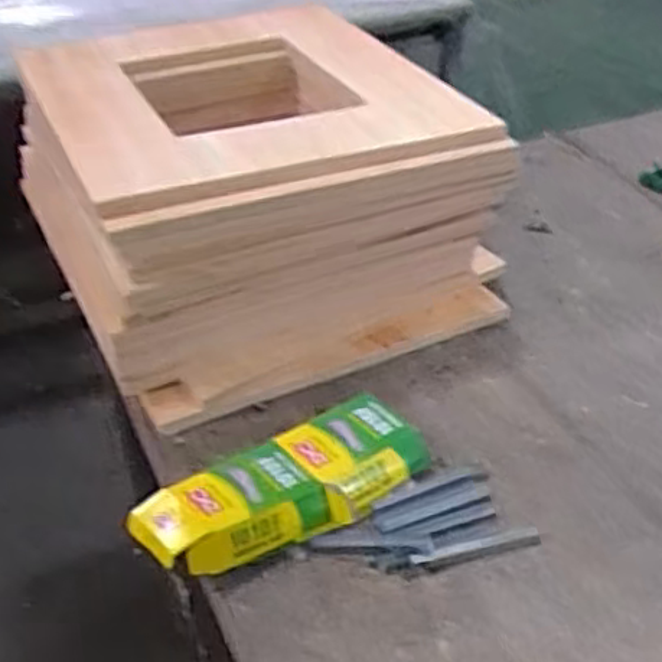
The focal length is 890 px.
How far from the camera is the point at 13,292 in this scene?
173.0cm

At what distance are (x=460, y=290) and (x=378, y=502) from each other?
319 millimetres

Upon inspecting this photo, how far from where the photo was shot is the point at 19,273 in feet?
5.570

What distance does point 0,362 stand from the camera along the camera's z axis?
1766 mm

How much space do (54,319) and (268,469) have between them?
3.716 ft

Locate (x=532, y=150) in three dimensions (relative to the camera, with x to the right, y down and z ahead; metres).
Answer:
(0.302, -0.270, 1.323)

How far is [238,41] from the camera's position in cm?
108.0

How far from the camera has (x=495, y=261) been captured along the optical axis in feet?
3.397

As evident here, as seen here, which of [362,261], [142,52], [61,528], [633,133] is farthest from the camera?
[61,528]

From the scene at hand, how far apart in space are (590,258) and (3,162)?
0.878 m

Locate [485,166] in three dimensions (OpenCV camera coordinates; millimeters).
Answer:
(150, -160, 862)

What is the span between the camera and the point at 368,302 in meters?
0.932

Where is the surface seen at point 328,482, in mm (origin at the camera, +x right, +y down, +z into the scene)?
(-2, 129, 764)

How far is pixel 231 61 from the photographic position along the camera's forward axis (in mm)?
1056

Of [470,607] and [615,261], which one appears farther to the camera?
[615,261]

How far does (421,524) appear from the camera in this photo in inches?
29.41

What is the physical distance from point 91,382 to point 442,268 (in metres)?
0.993

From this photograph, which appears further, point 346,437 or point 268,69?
point 268,69

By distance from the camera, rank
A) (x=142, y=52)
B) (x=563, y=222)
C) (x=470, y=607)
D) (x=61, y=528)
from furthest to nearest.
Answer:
(x=61, y=528) > (x=563, y=222) > (x=142, y=52) > (x=470, y=607)

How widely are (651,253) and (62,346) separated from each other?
1158mm

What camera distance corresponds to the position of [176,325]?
0.816 meters

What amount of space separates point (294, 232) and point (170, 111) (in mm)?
338
